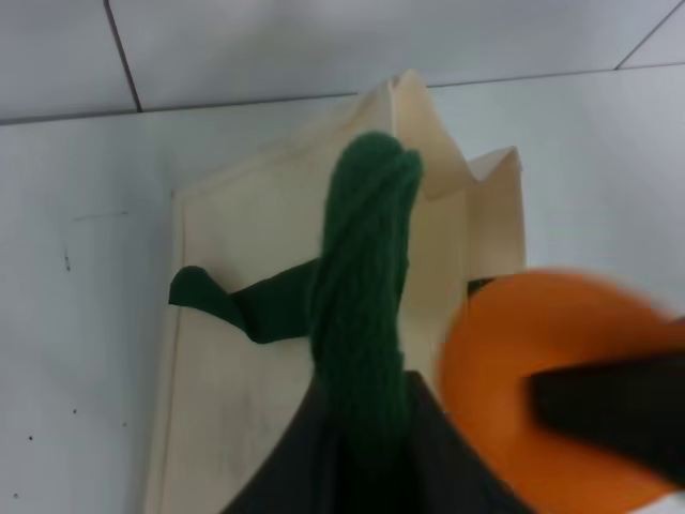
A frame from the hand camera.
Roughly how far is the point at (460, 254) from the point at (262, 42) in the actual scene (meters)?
0.215 meters
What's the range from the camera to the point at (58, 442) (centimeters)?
45.5 centimeters
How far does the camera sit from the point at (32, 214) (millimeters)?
492 millimeters
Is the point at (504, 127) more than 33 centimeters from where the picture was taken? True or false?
True
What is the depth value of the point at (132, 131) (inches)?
20.3 inches
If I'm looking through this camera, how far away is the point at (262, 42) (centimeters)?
46.2 centimeters
